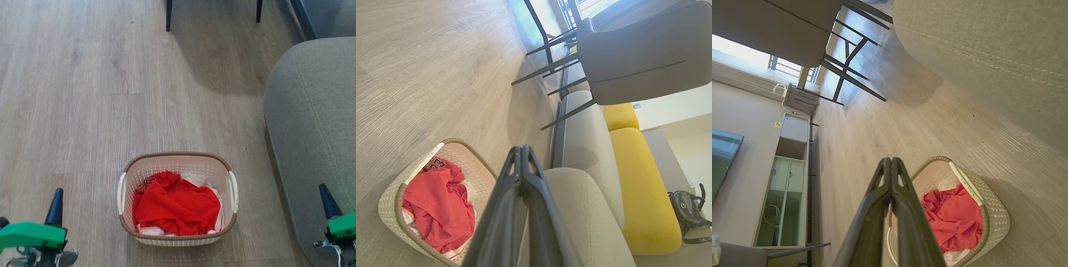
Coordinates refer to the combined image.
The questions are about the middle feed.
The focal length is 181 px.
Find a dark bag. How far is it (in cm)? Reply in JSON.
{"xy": [690, 211], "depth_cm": 139.8}
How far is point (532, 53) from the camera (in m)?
1.536
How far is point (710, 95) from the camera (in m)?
2.172
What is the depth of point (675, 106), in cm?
233.7
